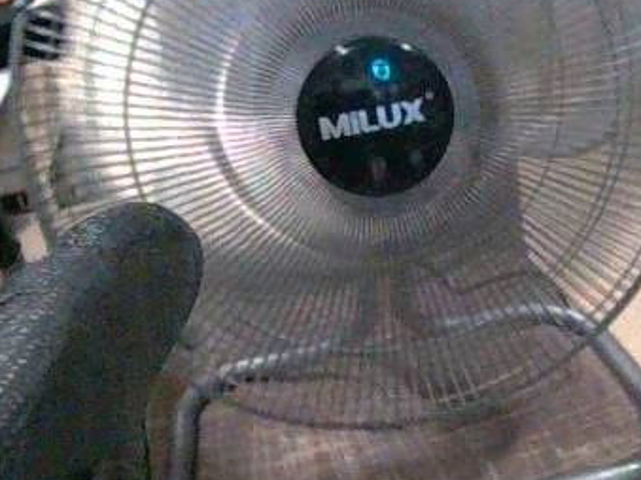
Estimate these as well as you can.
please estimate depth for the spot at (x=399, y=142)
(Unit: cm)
41.5 centimetres.
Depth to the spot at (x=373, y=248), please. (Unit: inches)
I'd say 18.6 inches.
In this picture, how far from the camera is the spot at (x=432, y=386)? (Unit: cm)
The spot at (x=432, y=386) sits about 55.6 centimetres away.
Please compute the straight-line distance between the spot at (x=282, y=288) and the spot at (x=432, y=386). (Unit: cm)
Somewhere around 14.6 centimetres.
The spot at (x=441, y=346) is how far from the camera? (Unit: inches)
21.3 inches or so.
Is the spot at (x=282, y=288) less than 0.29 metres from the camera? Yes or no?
No
